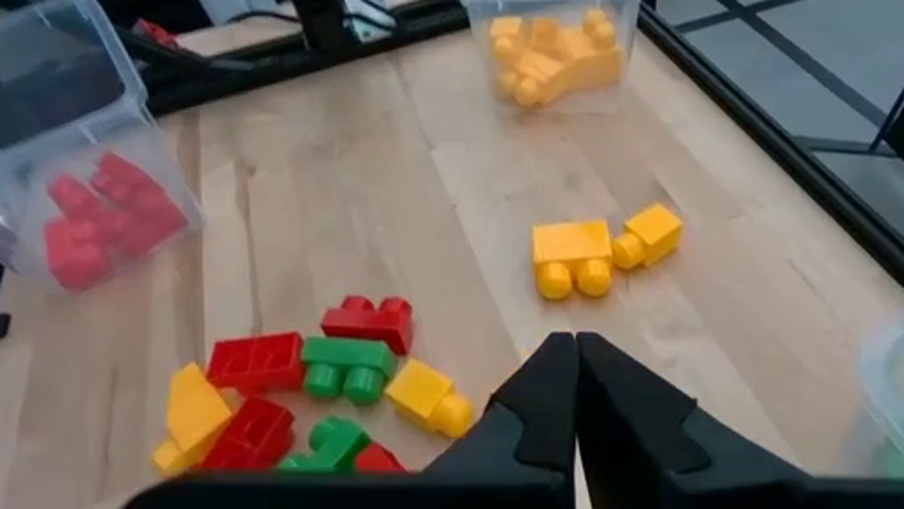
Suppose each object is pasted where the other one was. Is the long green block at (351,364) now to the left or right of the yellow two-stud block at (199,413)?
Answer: left
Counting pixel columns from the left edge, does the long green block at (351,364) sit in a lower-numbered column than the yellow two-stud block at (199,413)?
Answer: no
